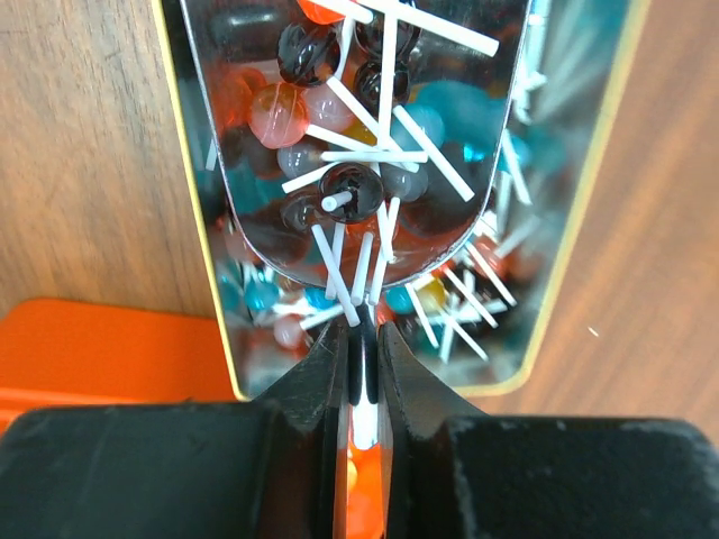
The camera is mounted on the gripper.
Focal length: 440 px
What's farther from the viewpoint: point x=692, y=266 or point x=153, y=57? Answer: point x=692, y=266
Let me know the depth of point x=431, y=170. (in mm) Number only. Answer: 114
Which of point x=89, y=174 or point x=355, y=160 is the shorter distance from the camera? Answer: point x=355, y=160
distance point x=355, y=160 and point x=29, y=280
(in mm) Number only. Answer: 162
